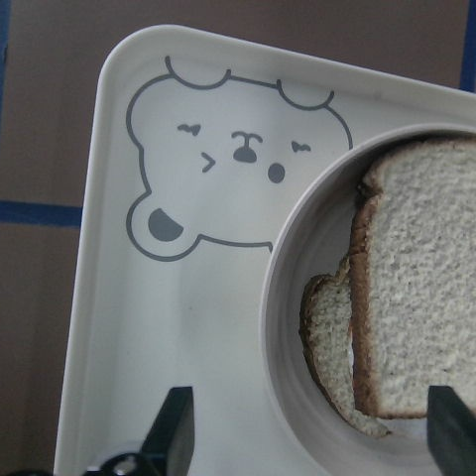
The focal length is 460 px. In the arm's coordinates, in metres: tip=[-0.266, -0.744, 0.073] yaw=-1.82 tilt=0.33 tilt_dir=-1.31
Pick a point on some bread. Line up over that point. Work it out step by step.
Bread: pixel (458, 299)
Spot straight below the gripper: (255, 359)
Gap right in the image: about 0.090 m
Gap up in the image: about 0.029 m
Image right, in the arm's axes = (cos(yaw), sin(yaw)) = (cos(-1.82), sin(-1.82)) = (-0.247, -0.969)
Image up, in the arm's axes = (-sin(yaw), cos(yaw)) = (0.969, -0.247)
Move = gap right * image right + gap up * image up = 0.090 * (-0.247, -0.969) + 0.029 * (0.969, -0.247) = (0.006, -0.094) m
Goal = tip + move = (-0.266, -0.744) + (0.006, -0.094) = (-0.260, -0.838) m
Distance to move = sqrt(0.006^2 + (-0.094)^2) = 0.094 m
Lined up before moving (within 0.02 m)? 0.094 >= 0.02, so no
